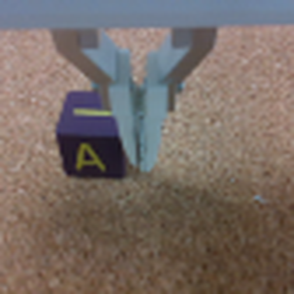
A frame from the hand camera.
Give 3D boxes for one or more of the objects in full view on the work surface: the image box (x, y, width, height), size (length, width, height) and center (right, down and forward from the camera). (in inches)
purple letter block: [56, 91, 70, 87]; [1.4, 1.3, 1.4]; [-1.1, -0.2, 8.2] in

